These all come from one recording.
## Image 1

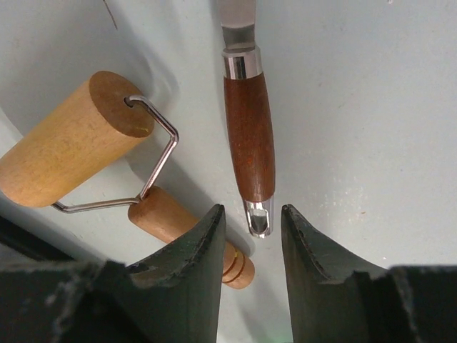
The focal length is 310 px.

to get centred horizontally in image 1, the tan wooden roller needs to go right.
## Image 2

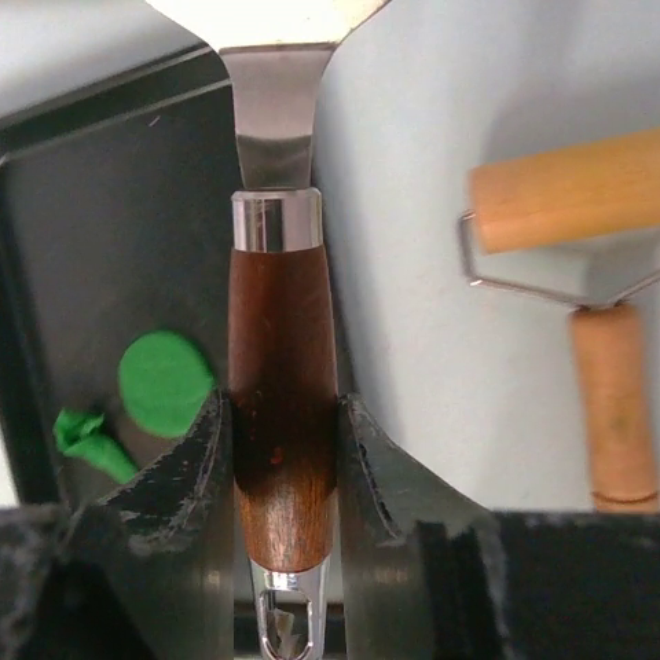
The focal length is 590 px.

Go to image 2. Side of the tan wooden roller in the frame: right.
